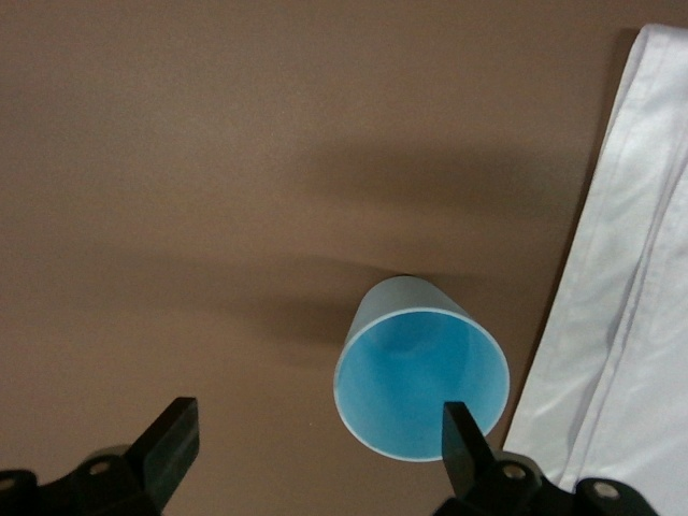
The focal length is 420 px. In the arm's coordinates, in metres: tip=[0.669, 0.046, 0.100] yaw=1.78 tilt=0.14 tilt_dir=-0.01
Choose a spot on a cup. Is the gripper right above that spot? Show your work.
Cup: pixel (416, 354)
Spot straight below the gripper: (335, 325)
Offset right in the image ~ 0.051 m
Offset up in the image ~ -0.019 m
Image right, in the arm's axes = (cos(yaw), sin(yaw)) = (cos(1.78), sin(1.78)) = (-0.208, 0.978)
Image up, in the arm's axes = (-sin(yaw), cos(yaw)) = (-0.978, -0.208)
Move = offset right * image right + offset up * image up = 0.051 * (-0.208, 0.978) + (-0.019) * (-0.978, -0.208) = (0.008, 0.054) m
New position = tip + move = (0.669, 0.046) + (0.008, 0.054) = (0.677, 0.100) m
Distance to move = sqrt(0.008**2 + 0.054**2) = 0.055 m
Lined up (within 0.02 m)? 0.055 >= 0.02, so no
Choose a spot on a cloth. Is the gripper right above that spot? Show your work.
Cloth: pixel (603, 407)
Spot straight below the gripper: (335, 325)
Offset right in the image ~ 0.174 m
Offset up in the image ~ -0.058 m
Image right, in the arm's axes = (cos(yaw), sin(yaw)) = (cos(1.78), sin(1.78)) = (-0.208, 0.978)
Image up, in the arm's axes = (-sin(yaw), cos(yaw)) = (-0.978, -0.208)
Move = offset right * image right + offset up * image up = 0.174 * (-0.208, 0.978) + (-0.058) * (-0.978, -0.208) = (0.021, 0.182) m
New position = tip + move = (0.669, 0.046) + (0.021, 0.182) = (0.690, 0.228) m
Distance to move = sqrt(0.021**2 + 0.182**2) = 0.183 m
Lined up (within 0.02 m)? 0.183 >= 0.02, so no
